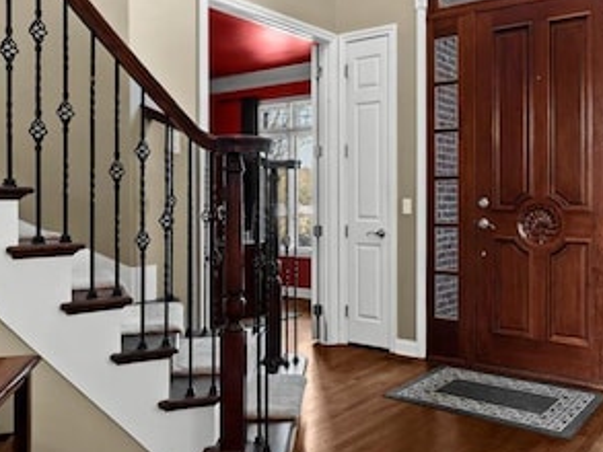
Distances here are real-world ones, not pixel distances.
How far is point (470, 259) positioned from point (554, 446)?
4.98ft

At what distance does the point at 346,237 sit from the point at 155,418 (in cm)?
255

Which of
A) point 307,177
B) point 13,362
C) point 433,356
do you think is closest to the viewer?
point 13,362

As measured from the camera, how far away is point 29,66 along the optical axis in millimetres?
3259

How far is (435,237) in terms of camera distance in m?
4.30

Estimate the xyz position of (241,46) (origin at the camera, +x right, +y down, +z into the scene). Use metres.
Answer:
(-0.54, -1.74, 6.05)

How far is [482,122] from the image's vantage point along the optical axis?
13.2 ft

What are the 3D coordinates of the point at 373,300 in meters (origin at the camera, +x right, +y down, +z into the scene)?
(0.56, 0.55, 4.63)

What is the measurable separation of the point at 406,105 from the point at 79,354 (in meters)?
2.92

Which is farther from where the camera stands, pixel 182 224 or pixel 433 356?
pixel 433 356

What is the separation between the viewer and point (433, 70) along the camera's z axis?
4.25 m

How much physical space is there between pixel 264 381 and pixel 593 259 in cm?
213

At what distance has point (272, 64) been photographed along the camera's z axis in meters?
6.85

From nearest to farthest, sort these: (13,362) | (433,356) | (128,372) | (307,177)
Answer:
(13,362) < (128,372) < (433,356) < (307,177)

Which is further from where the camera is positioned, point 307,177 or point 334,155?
point 307,177

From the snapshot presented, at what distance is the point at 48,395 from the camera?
2219 millimetres

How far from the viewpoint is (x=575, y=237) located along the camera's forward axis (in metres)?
3.62

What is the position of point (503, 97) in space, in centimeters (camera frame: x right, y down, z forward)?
(133, -85, 392)

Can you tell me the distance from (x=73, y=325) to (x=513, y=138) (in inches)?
112

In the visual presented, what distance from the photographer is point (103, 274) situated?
316 cm

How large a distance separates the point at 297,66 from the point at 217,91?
1.31 m

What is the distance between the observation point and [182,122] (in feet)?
8.22

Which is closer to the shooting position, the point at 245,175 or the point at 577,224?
the point at 245,175
